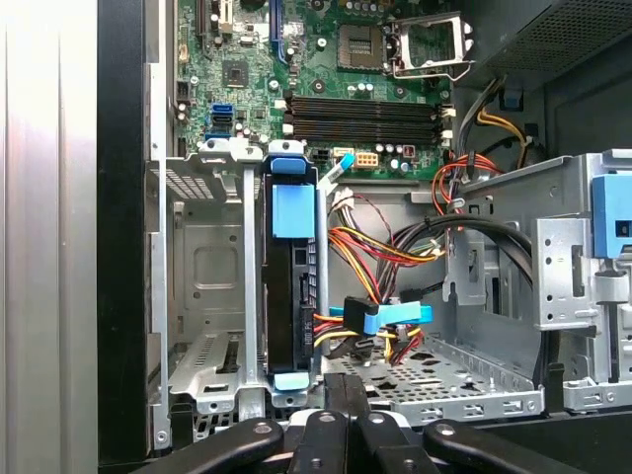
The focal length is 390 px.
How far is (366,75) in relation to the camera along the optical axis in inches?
13.68

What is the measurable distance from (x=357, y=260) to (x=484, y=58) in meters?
0.203

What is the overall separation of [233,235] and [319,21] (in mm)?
203

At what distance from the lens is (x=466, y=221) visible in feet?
0.962

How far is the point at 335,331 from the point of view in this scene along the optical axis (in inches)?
7.64

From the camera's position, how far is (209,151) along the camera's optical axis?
0.185 metres

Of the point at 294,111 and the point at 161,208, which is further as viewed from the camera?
the point at 294,111

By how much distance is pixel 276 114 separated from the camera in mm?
333

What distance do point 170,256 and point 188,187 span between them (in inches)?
3.25

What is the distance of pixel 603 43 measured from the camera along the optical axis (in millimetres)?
300

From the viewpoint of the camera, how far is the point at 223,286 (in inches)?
13.21

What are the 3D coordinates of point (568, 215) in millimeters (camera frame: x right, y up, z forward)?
(148, 16, 227)

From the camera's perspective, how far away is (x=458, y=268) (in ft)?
1.022

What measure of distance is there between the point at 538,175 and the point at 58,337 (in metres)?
0.383

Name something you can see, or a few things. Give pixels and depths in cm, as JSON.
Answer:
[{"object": "disk", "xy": [288, 295], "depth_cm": 19.5}, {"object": "metal cage", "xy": [201, 268], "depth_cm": 33.3}, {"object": "blue connector", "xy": [395, 316], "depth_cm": 17.1}, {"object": "motherboard", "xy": [326, 58], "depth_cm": 34.2}]

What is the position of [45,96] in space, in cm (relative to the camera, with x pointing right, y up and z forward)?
(-22.5, 12.2, 32.2)

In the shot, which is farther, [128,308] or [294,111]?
[294,111]
